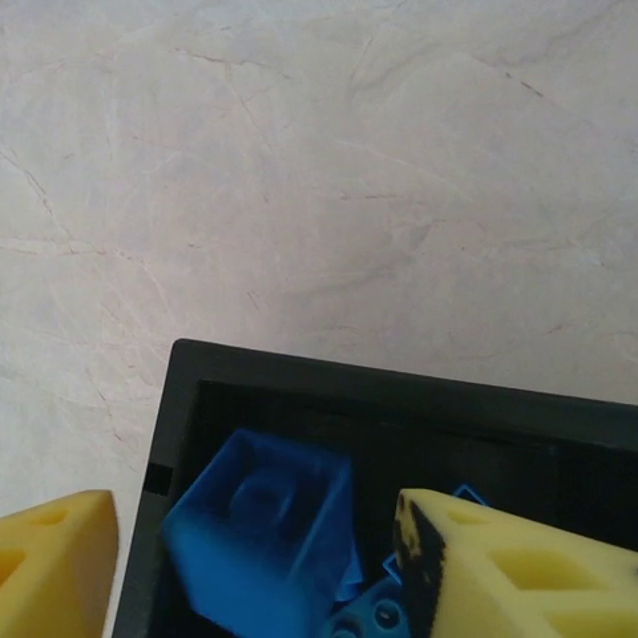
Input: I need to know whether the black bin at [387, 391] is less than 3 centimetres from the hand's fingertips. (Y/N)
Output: N
